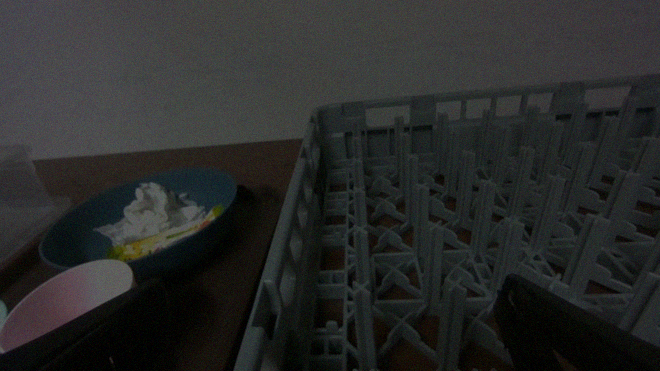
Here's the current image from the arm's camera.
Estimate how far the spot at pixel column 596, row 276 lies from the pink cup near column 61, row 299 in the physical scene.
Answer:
16.1 inches.
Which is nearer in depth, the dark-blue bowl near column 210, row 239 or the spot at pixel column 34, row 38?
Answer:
The dark-blue bowl near column 210, row 239.
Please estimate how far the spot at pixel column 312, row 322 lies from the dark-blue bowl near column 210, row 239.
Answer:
5.3 inches.
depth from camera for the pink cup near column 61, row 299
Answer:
9.2 inches.
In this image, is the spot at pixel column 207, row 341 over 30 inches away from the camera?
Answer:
No.
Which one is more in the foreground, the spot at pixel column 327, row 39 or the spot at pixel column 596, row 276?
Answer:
The spot at pixel column 596, row 276.
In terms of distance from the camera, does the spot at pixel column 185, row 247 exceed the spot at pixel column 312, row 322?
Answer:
Yes.
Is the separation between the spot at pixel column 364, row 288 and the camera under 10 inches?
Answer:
Yes.
